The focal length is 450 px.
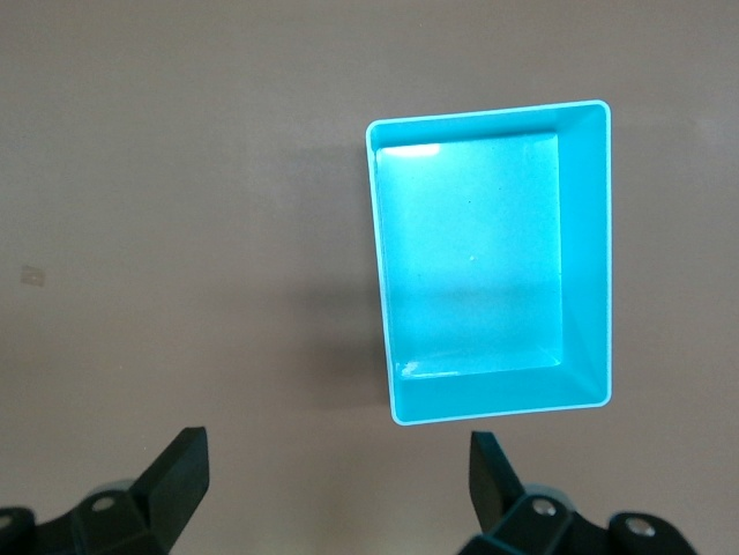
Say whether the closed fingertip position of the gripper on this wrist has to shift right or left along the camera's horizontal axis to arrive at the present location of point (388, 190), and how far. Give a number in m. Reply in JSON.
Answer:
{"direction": "right", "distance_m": 0.030}

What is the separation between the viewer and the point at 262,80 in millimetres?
520

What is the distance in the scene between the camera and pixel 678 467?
607mm

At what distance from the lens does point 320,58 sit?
1.694ft

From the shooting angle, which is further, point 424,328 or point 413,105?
point 424,328

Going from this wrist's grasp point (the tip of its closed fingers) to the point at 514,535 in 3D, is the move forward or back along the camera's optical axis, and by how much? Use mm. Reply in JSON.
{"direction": "back", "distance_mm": 69}

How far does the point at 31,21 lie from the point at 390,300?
52.4 cm

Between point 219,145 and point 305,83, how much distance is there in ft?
0.41

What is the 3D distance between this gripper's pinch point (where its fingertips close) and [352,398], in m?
0.43

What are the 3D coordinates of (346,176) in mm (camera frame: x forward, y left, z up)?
(539, 31, 124)

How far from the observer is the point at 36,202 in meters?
0.54

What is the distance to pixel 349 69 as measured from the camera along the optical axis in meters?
0.52

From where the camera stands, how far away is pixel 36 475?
600 mm

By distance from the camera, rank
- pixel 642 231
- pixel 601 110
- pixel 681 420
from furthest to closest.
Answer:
1. pixel 681 420
2. pixel 642 231
3. pixel 601 110

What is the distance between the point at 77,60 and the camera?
51.4cm

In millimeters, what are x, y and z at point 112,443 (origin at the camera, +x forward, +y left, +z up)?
(594, 348, -220)

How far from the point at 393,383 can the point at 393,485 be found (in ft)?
0.66

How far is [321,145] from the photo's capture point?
0.53 meters

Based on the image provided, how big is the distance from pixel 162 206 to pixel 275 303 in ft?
0.59

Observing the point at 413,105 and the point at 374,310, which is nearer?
the point at 413,105

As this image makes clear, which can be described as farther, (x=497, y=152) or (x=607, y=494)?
(x=607, y=494)

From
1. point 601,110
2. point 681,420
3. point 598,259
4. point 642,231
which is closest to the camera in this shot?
point 601,110

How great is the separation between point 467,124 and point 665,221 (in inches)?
11.46

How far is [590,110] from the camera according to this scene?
451mm

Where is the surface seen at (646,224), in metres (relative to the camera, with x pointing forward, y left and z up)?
(0.552, -0.341, 0.068)

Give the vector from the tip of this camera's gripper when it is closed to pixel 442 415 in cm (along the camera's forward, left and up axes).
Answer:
(33.0, -8.9, -9.1)

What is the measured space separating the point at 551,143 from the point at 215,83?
0.40 metres
